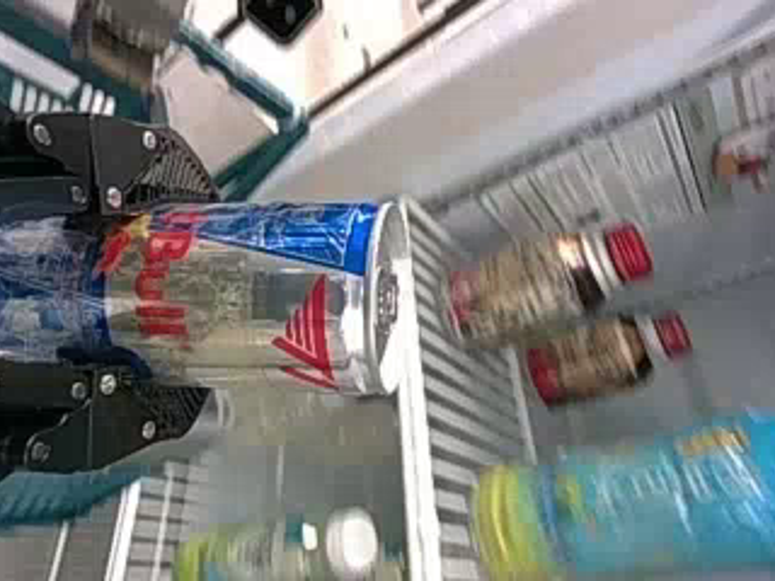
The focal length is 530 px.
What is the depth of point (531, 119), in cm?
33.1
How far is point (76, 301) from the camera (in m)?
0.14
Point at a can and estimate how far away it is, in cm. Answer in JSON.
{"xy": [236, 296], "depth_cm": 13.3}
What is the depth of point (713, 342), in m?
0.52
